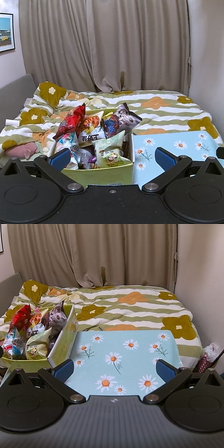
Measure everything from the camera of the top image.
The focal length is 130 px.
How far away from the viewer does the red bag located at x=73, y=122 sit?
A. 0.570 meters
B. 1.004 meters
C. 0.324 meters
C. 0.324 meters
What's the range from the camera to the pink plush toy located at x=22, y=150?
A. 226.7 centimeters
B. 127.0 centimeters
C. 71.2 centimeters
C. 71.2 centimeters
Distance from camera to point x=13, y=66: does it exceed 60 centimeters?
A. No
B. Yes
B. Yes
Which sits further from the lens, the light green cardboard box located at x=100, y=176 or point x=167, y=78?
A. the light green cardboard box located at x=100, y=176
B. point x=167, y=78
B. point x=167, y=78
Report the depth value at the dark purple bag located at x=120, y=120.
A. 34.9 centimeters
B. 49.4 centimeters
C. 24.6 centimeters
A. 34.9 centimeters
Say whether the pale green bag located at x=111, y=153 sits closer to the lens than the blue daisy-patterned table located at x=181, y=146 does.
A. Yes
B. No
A. Yes
